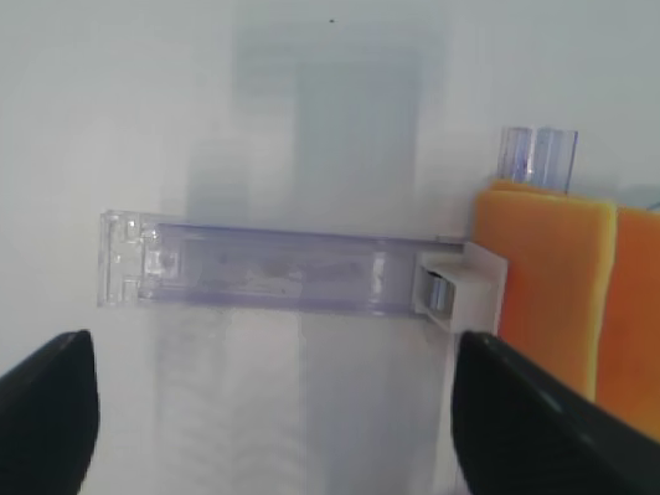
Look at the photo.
Quick one: lateral offset from the jaws to the cheese at pixel column 547, row 282? (in centimetres) Use a full sentence.
With respect to the gripper tips, the lateral displacement of the cheese at pixel column 547, row 282 is 8.6 cm right.
10 cm forward along the gripper axis — would that still leave it short of the cheese at pixel column 547, row 282? Answer yes or no.
No
